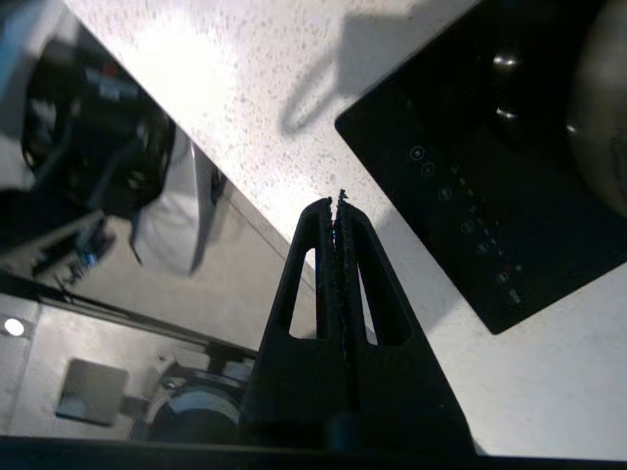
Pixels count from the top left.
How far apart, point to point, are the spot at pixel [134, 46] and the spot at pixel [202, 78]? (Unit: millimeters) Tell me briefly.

Somewhere around 55 mm.

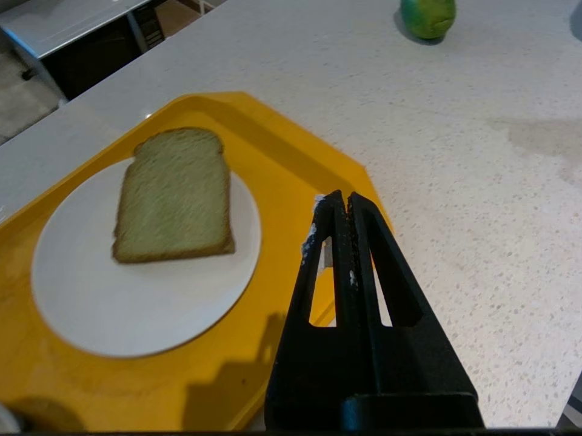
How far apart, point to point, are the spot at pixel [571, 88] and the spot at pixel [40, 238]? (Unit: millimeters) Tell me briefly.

Somewhere around 621 mm.

